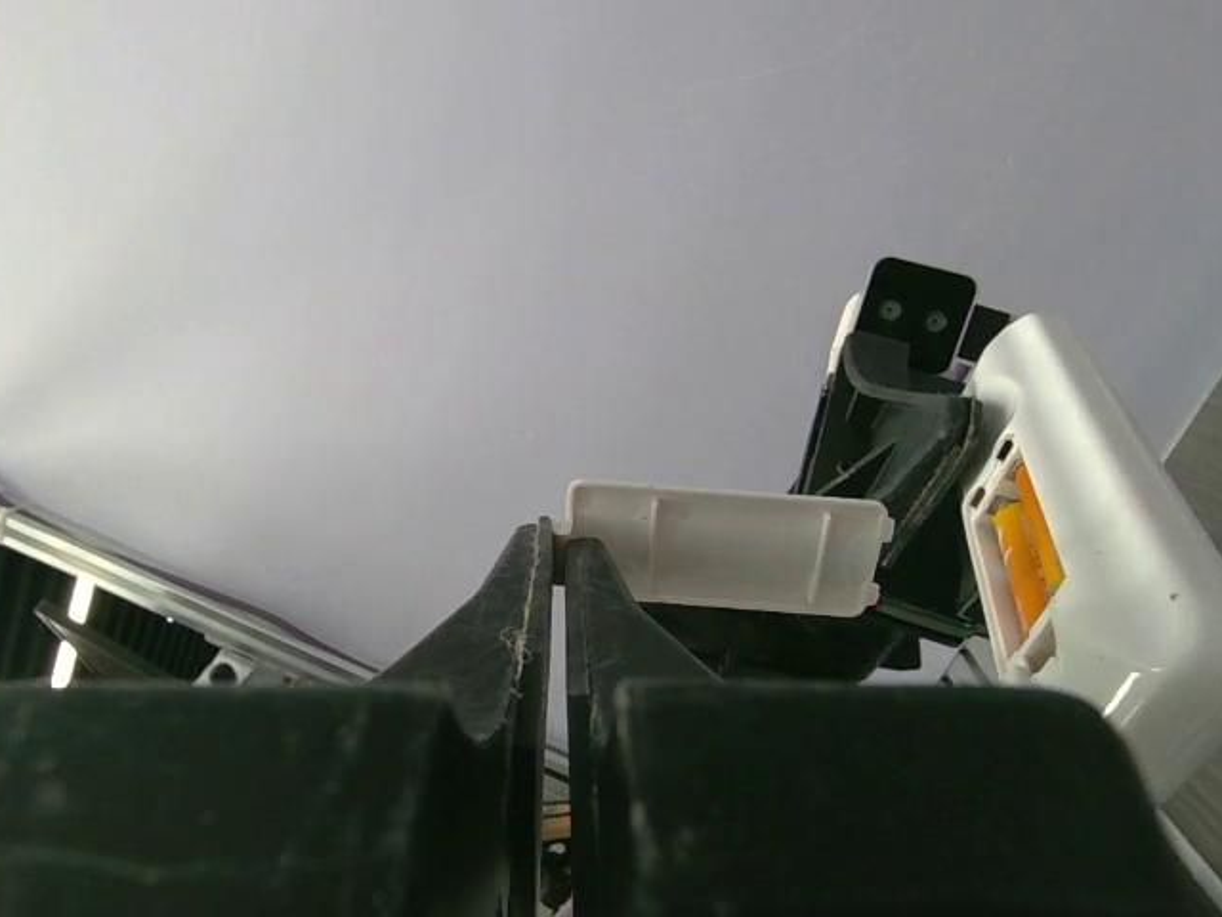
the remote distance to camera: 13.4 centimeters
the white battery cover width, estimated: 2.1 centimeters
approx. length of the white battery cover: 5.3 centimeters
